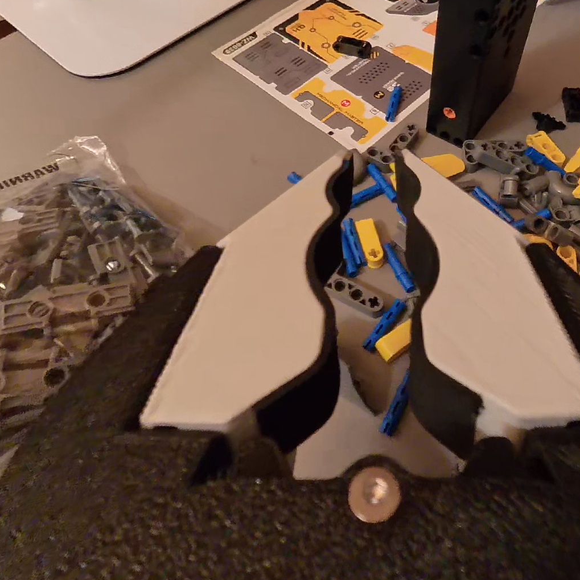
Which one is closer to the lens, the surface at [478, 366] or the surface at [408, 50], in this image?

The surface at [478, 366].

The surface at [224, 353] vs the surface at [363, 338]: is the first one farther from the camera? Answer yes or no.

No.

Not the pixel distance, the real one: how far is the surface at [561, 171] from the surface at [363, 338]? (Unit: centimeters)

12.3 cm.

What's the depth to the surface at [156, 22]? (Unit: centimeters)

29.8 cm.

Between the surface at [544, 507] and the surface at [561, 171], which is nearer the lens?

The surface at [544, 507].

Now find how far the surface at [408, 50] is from the surface at [156, 22]. (Unit: centimeters)

16.9 cm.

Please give distance of the surface at [478, 366] from the surface at [224, 353]. (Unit: centimeters)

4.0 cm.

